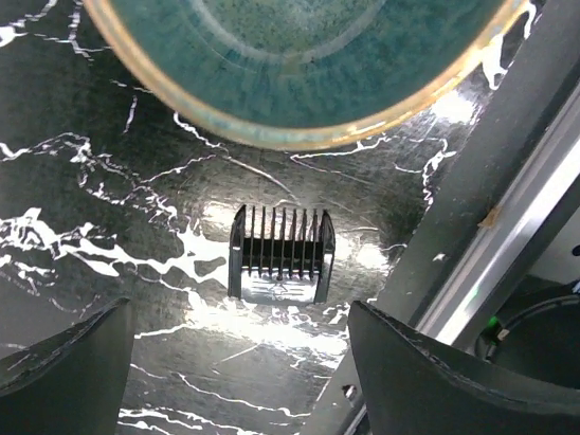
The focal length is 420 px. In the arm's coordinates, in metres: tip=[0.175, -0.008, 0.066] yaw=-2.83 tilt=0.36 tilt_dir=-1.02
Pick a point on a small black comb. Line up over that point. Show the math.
Small black comb: at (282, 256)
Going straight down, the gripper lands at: (252, 239)
Error right in the picture ≈ 0.015 m
Error up in the picture ≈ -0.008 m
Picture right, in the arm's axes = (cos(yaw), sin(yaw)) = (cos(-2.83), sin(-2.83)) = (-0.952, -0.307)
Picture up, in the arm's axes = (-sin(yaw), cos(yaw)) = (0.307, -0.952)
Move = error right · picture right + error up · picture up = 0.015 · (-0.952, -0.307) + (-0.008) · (0.307, -0.952) = (-0.017, 0.003) m
Target = tip + move = (0.175, -0.008) + (-0.017, 0.003) = (0.158, -0.005) m
Length of the move = √((-0.017)² + 0.003²) = 0.017 m
Already lined up (within 0.02 m)? 0.017 < 0.02, so yes
